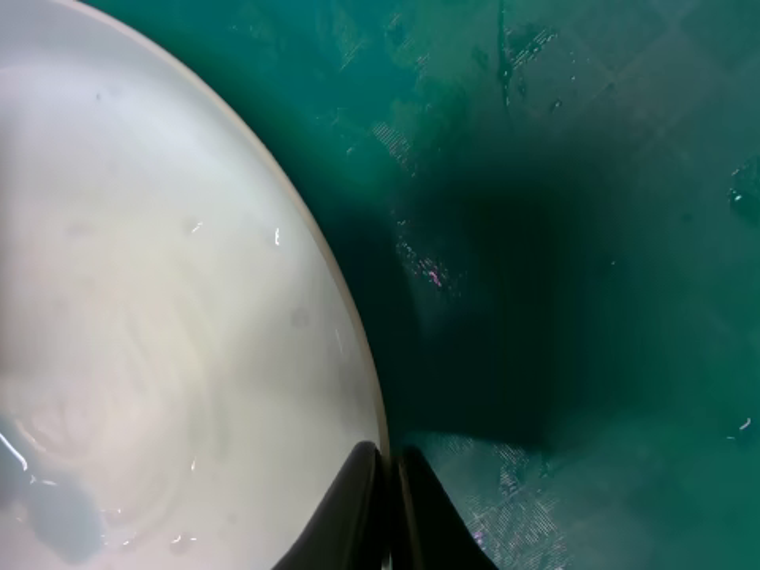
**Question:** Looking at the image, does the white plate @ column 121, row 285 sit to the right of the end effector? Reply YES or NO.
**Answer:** NO

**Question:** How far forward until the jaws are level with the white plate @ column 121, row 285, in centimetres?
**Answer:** 3.7

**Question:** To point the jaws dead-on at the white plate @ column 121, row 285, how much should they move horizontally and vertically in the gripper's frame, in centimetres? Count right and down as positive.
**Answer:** (-6.2, -2.1)

